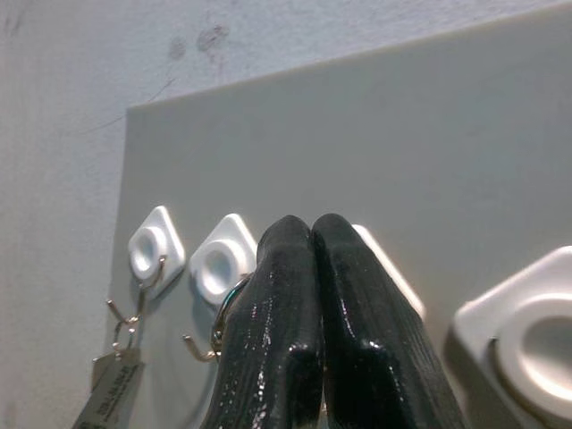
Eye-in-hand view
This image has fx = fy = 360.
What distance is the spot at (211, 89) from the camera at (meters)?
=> About 0.196 meters.
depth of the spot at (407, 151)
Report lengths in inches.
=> Roughly 4.9 inches.
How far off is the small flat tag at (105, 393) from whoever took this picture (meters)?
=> Roughly 0.186 meters from the viewpoint.
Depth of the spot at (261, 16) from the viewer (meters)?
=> It's roughly 0.181 meters from the lens.
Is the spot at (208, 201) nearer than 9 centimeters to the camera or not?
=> no
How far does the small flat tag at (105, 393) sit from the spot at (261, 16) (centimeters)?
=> Close to 20.7 centimeters.
